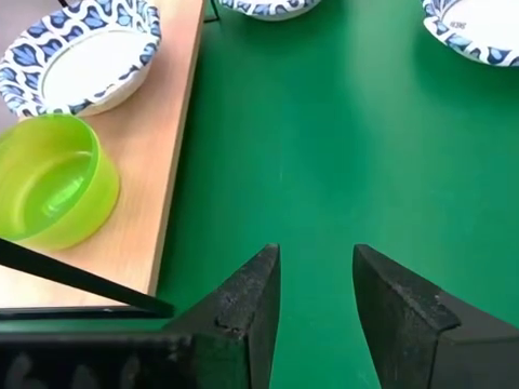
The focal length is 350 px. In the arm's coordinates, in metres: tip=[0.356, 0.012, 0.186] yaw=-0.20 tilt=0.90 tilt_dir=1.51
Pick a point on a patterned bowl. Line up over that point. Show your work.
Patterned bowl: pixel (74, 64)
Spot straight below the gripper: (341, 347)
Offset right in the picture ≈ -0.277 m
Offset up in the picture ≈ 0.300 m
Picture right, in the arm's axes = (cos(yaw), sin(yaw)) = (cos(-0.20), sin(-0.20)) = (0.980, -0.199)
Picture up, in the arm's axes = (-sin(yaw), cos(yaw)) = (0.199, 0.980)
Move = offset right · picture right + offset up · picture up = -0.277 · (0.980, -0.199) + 0.300 · (0.199, 0.980) = (-0.212, 0.349) m
Target = tip + move = (0.356, 0.012) + (-0.212, 0.349) = (0.144, 0.361) m
Distance to move = √((-0.212)² + 0.349²) = 0.408 m
Lined up to begin with (within 0.02 m)? 0.408 ≥ 0.02, so no
